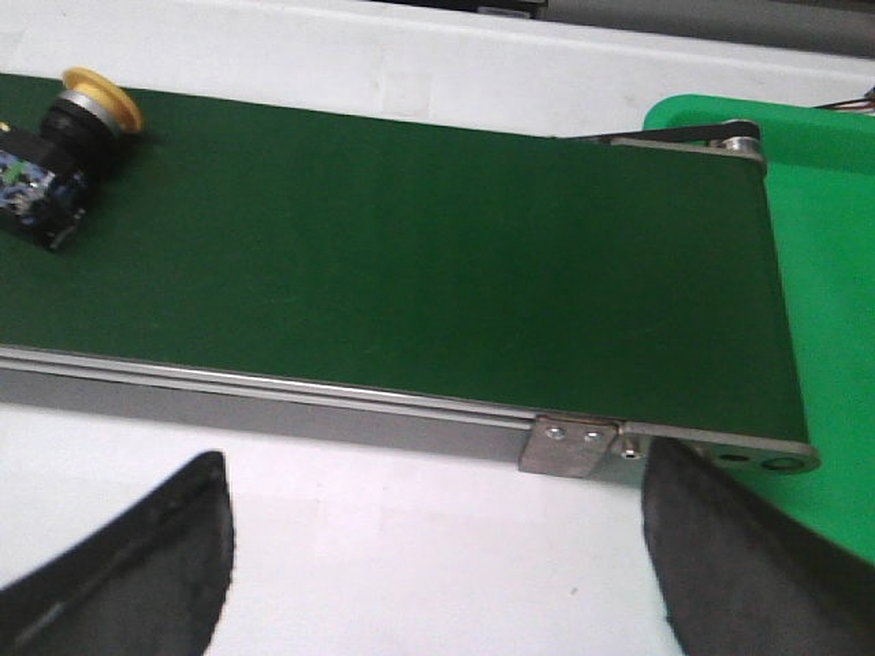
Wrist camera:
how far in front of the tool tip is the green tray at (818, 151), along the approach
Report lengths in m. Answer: 0.327
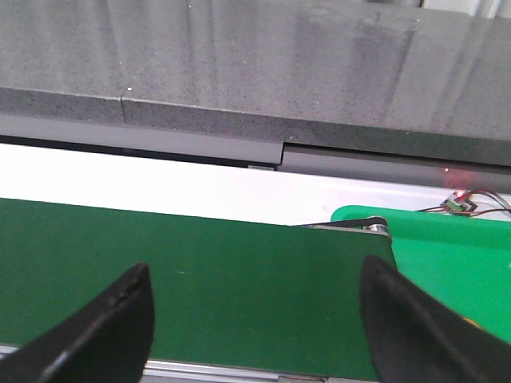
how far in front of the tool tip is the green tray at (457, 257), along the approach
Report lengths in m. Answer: 0.311
